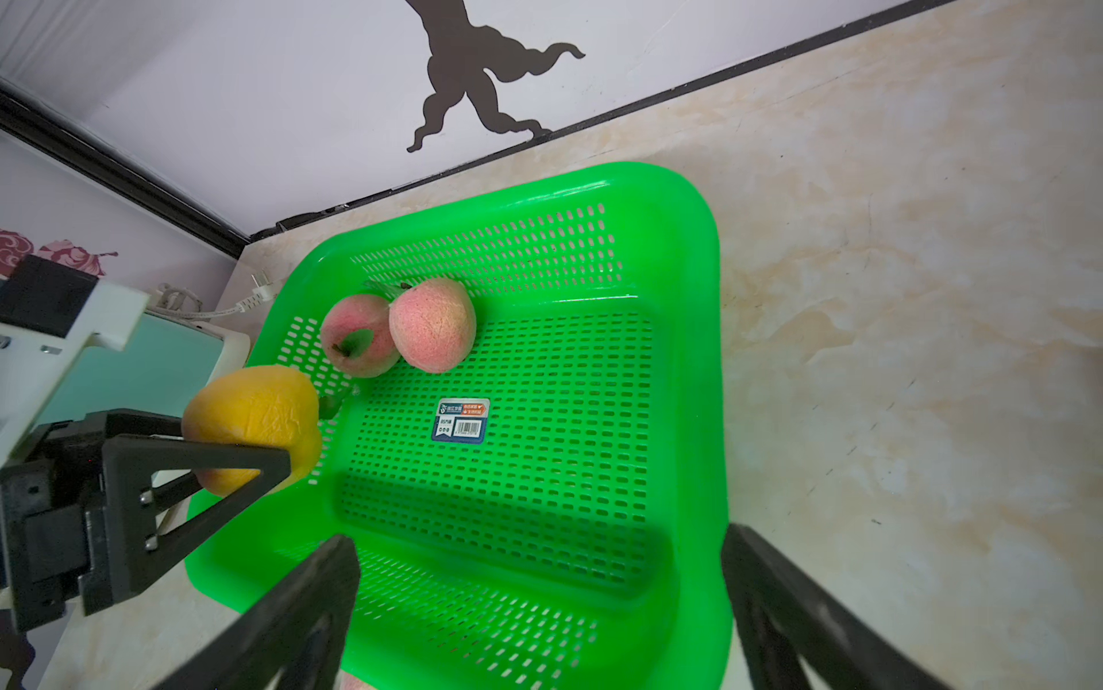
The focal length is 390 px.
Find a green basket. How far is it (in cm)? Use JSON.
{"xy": [537, 544], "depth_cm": 26.3}
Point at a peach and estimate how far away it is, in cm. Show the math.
Pixel: (431, 310)
Opposite edges: (394, 343), (473, 310)
Size in the image = √((473 − 394)² + (343 − 310)²) = 86 px
Real size ≈ 6.8 cm
Distance = focal length × real size ÷ size in the image = 390 × 6.8 ÷ 86 = 30.8 cm
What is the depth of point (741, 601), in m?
0.089
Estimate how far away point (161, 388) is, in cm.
44.8
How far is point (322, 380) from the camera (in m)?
0.374
